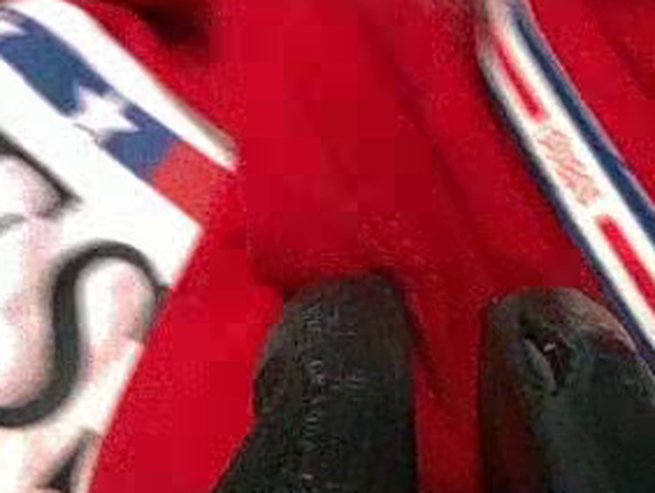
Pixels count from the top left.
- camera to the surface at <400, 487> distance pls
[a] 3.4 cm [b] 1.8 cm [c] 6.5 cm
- [c] 6.5 cm
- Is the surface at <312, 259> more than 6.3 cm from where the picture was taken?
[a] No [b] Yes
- [b] Yes
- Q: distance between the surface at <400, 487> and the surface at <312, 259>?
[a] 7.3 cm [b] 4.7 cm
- [b] 4.7 cm
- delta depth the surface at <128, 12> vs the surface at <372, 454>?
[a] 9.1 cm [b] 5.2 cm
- [a] 9.1 cm
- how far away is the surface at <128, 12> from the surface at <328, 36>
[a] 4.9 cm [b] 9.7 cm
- [a] 4.9 cm
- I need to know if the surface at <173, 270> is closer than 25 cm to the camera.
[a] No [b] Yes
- [b] Yes
